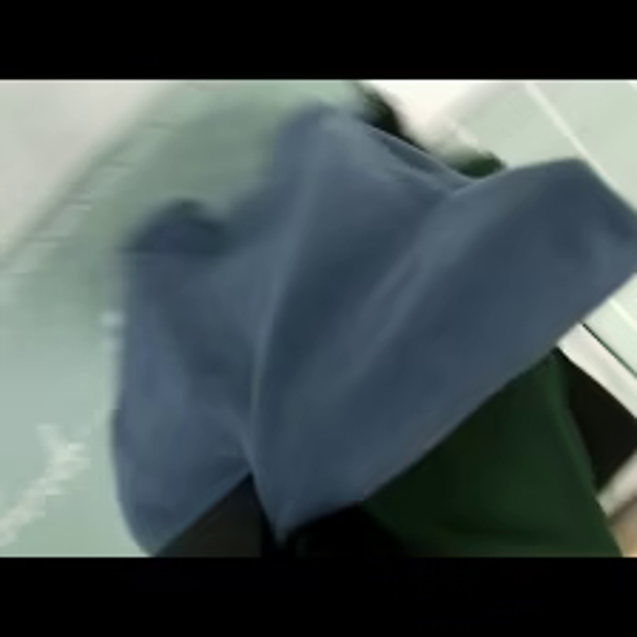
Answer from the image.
Prompt: Give me the depth of the spot at (143, 211).
Response: The spot at (143, 211) lies at roughly 475 millimetres from the camera.

Prompt: Range to the spot at (66, 234)?
Response: The spot at (66, 234) lies at roughly 481 millimetres from the camera.

Prompt: Estimate depth: the spot at (445, 120).
Response: The scene depth at the spot at (445, 120) is 466 millimetres.

Prompt: distance camera the spot at (209, 143)
Response: As far as I can tell, the spot at (209, 143) is 465 millimetres from the camera.

Prompt: Check whether the distance from the camera to the spot at (63, 143) is below 320 millimetres. Reply YES or NO.
Response: NO

Prompt: Tell me if the spot at (32, 268) is beyond 300 millimetres from the camera. Reply YES or NO.
Response: YES

Prompt: Give me the range from the camera to the spot at (285, 120).
Response: From where the picture was taken, the spot at (285, 120) is about 461 millimetres away.

